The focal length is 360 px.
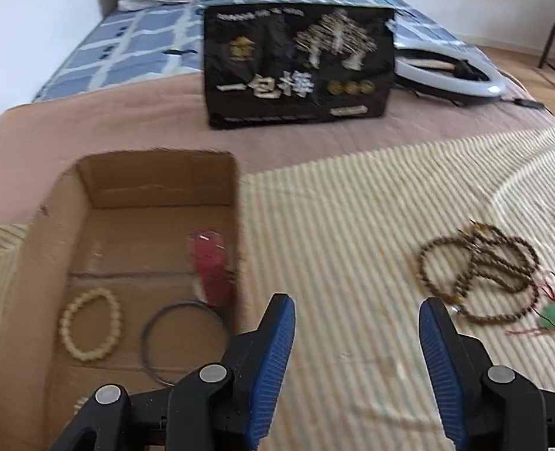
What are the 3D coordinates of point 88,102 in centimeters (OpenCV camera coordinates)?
(-30.5, -18.2, 48.8)

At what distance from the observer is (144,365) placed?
0.236 meters

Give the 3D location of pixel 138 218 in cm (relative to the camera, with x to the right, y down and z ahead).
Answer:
(-13.3, -0.6, 32.5)

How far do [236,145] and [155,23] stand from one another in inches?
25.73

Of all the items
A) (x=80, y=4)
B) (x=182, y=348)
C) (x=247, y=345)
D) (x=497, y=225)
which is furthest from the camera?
(x=80, y=4)

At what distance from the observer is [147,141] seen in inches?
16.64

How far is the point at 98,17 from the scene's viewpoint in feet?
2.884

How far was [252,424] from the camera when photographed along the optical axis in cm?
7.1

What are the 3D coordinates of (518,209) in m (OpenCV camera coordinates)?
(0.263, -0.017, 0.333)

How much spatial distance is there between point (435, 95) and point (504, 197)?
212mm

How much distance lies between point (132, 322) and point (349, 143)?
0.997 ft

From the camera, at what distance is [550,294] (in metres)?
0.262

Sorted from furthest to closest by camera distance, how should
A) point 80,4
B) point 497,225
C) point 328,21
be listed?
point 80,4, point 328,21, point 497,225

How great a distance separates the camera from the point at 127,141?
423 millimetres

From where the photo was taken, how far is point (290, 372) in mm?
238

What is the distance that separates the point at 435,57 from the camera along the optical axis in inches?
23.91

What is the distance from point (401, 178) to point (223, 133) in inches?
8.52

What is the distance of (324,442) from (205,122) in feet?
1.249

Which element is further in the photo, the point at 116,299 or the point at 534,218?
the point at 534,218

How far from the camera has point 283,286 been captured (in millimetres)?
284

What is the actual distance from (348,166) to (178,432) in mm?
347

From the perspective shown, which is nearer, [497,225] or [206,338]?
[206,338]

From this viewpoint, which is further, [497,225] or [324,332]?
[497,225]
